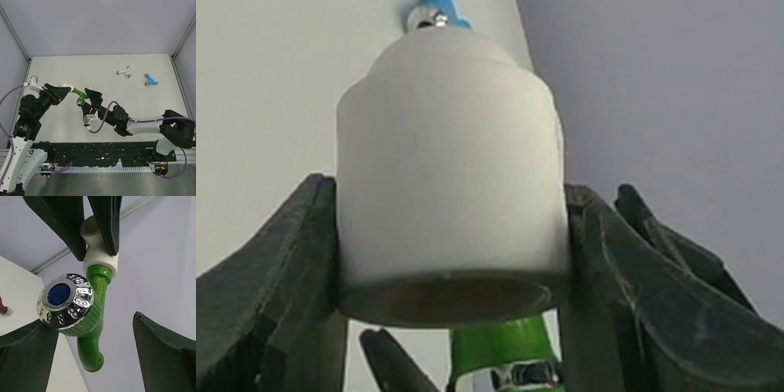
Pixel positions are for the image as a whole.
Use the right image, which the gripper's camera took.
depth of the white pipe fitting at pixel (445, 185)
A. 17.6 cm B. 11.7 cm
B
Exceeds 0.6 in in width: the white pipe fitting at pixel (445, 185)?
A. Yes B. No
A
